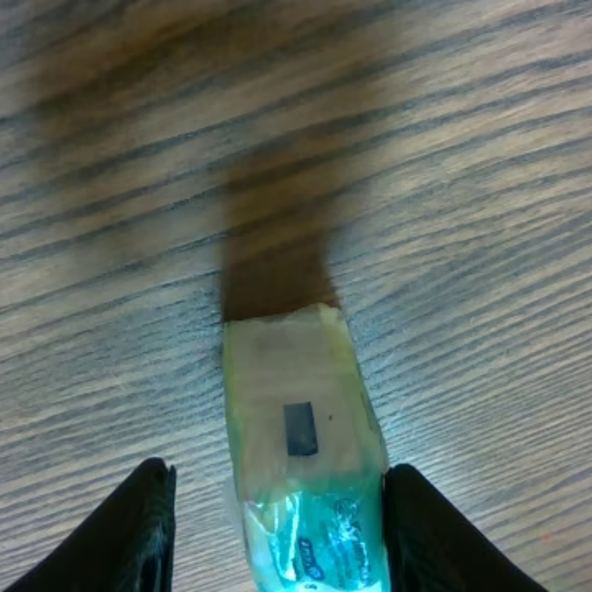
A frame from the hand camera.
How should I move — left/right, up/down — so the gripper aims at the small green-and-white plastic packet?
0.3cm right / 0.7cm up
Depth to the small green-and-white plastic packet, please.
9.3cm
